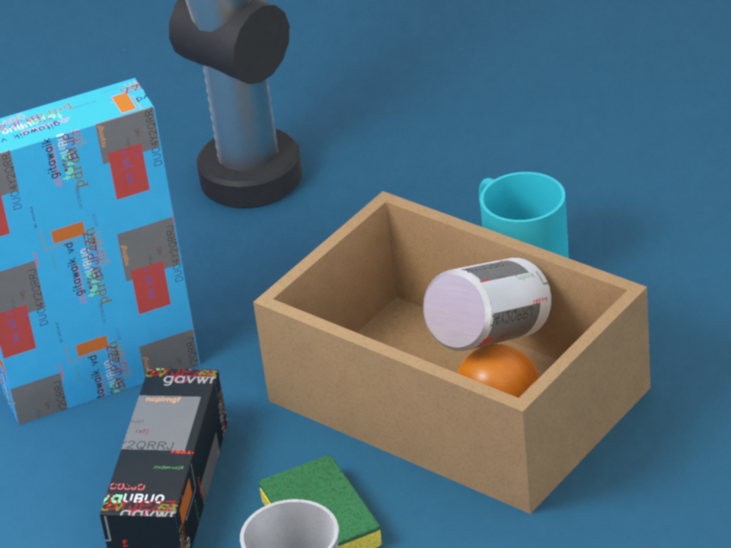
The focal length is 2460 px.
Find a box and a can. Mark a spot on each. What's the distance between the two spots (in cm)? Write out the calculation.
Box: pixel (166, 461), depth: about 218.1 cm
Can: pixel (486, 304), depth: about 219.3 cm
Difference across the image: about 31.7 cm
Depth difference = 219.3 - 218.1 = 1.2 cm
Straight-line distance = sqrt(difference across the image^2 + depth difference^2) = sqrt(31.7^2 + 1.2^2) = 31.7 cm
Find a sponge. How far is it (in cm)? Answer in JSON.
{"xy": [330, 493], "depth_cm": 219.0}
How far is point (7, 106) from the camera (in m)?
2.793
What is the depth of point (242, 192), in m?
2.575
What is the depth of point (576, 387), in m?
2.177
